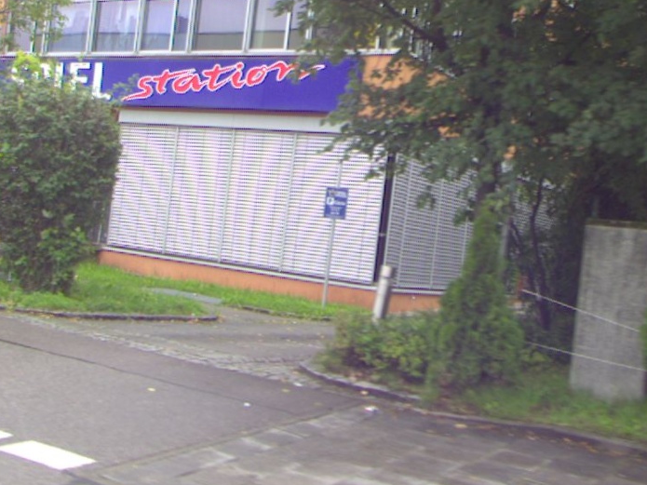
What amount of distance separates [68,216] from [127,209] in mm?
9748

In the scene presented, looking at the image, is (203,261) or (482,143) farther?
(203,261)

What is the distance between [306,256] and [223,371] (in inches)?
394

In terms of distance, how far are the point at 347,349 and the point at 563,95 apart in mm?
2804

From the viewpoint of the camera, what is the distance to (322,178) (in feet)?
58.4

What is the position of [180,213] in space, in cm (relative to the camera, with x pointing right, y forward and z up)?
(-308, 1980, 60)

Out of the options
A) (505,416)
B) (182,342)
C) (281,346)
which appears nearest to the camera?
(505,416)

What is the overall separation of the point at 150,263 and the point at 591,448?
1502 centimetres

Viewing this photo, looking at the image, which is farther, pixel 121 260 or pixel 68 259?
pixel 121 260

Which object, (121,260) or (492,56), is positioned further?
(121,260)

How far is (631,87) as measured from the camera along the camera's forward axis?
7308 mm

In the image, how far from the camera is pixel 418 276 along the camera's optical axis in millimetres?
18153

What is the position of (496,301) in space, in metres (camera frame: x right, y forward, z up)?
(1.34, 7.08, -0.44)

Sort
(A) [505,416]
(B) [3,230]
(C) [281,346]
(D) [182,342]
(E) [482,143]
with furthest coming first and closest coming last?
1. (B) [3,230]
2. (C) [281,346]
3. (D) [182,342]
4. (E) [482,143]
5. (A) [505,416]

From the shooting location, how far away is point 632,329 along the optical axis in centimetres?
712

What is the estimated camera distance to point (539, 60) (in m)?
7.89

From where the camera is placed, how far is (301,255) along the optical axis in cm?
1795

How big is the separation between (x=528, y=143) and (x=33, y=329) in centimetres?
509

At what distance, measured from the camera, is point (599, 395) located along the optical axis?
7094 mm

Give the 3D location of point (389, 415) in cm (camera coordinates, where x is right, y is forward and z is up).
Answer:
(49, 681, -124)

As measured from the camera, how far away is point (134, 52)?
20.9 meters

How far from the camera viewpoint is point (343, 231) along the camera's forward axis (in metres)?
17.4

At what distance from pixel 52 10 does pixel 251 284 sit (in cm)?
629
